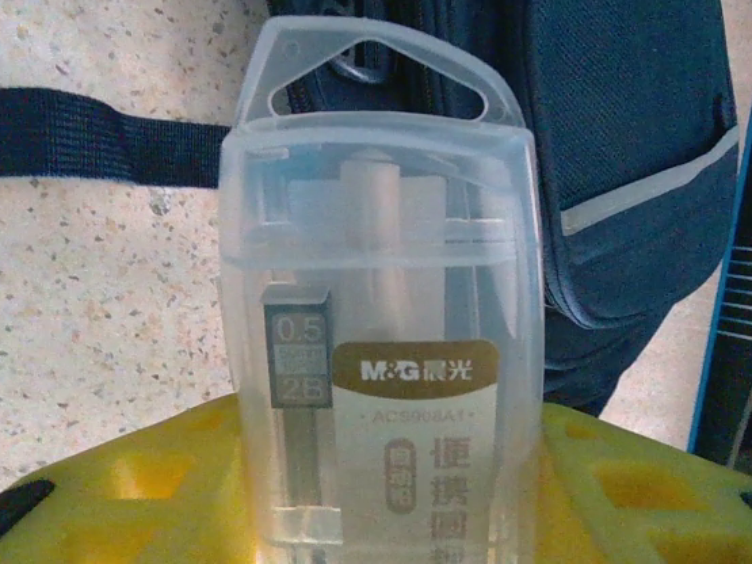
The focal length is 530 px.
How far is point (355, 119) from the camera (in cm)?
8.4
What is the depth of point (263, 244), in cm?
8.6
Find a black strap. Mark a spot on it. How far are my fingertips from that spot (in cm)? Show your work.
Where the fingertips would meet: at (393, 431), depth ≈ 9.3 cm
Black strap: at (23, 130), depth ≈ 14.5 cm
Forward = object depth − fingertip depth = 14.5 − 9.3 = 5.2 cm
Right of the fingertips ≈ -10.2 cm
Down from the fingertips ≈ -6.4 cm
Total distance = √(forward² + right² + down²) = √(5.2² + (-10.2)² + (-6.4)²) = 13.1 cm
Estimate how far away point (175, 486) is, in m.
0.068
